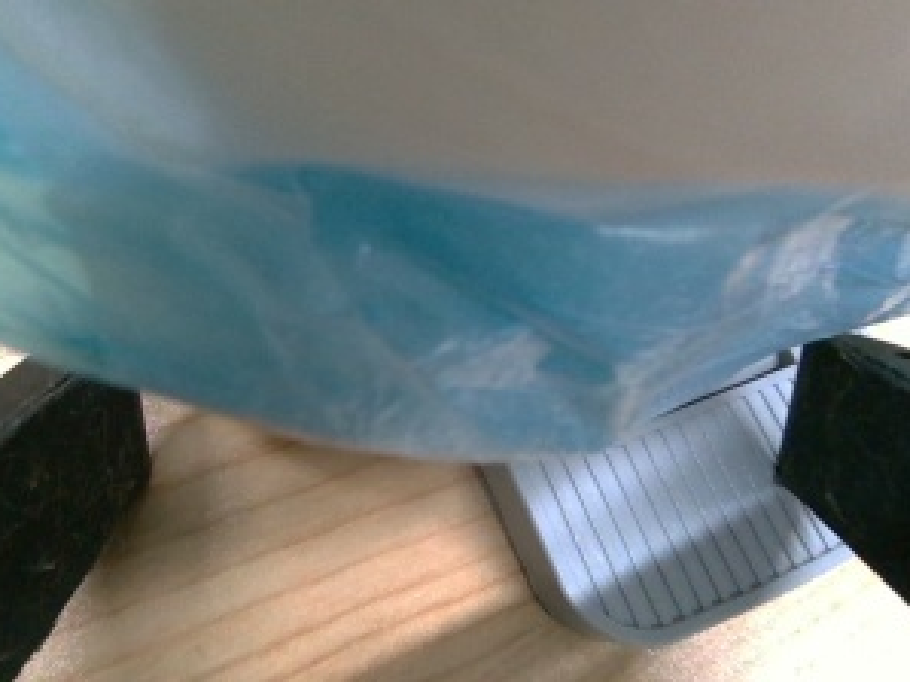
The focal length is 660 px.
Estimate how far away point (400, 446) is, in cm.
9.0
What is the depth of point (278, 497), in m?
0.098
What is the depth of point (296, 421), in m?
0.090
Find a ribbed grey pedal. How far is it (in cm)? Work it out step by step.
Position in the image: (674, 513)
Opposite edges: (524, 573), (777, 484)
Size in the image = sqrt((777 - 524)^2 + (573 - 484)^2) = 268 px
Physical size ≈ 3.7 cm
Depth = focal length * physical size / size in the image = 660 * 3.7 / 268 = 9.1 cm
